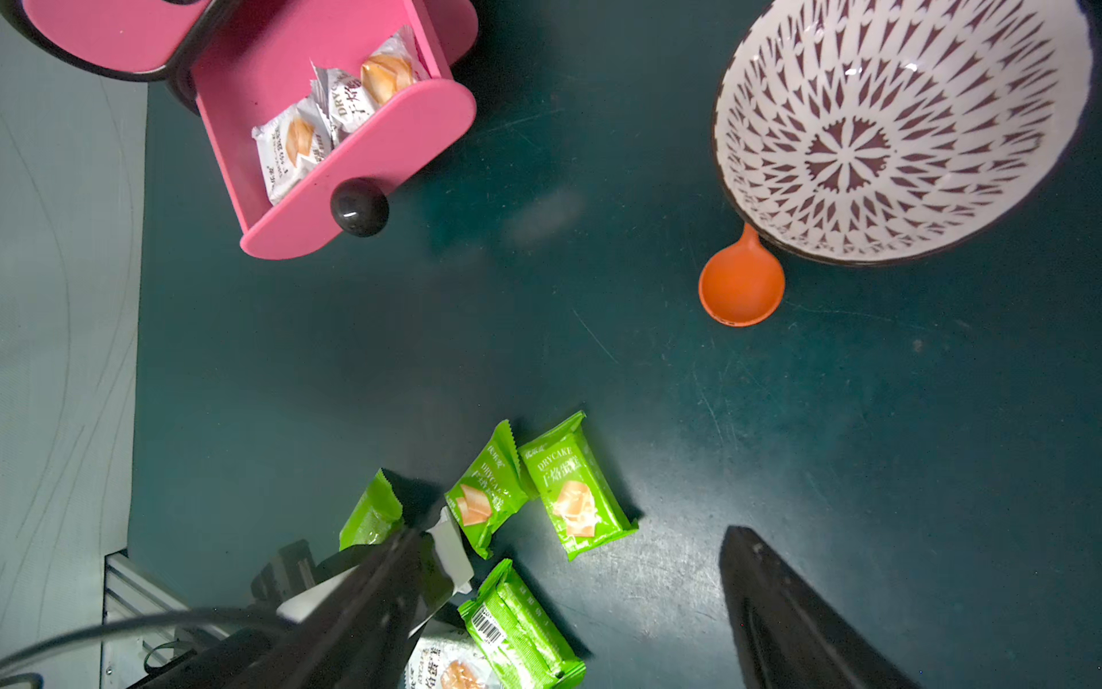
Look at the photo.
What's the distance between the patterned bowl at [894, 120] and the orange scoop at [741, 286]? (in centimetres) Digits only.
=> 9.4
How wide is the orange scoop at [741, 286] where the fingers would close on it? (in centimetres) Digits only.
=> 4.5
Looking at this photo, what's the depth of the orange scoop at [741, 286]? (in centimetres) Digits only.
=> 21.2
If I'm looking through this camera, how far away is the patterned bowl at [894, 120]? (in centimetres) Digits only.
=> 17.9
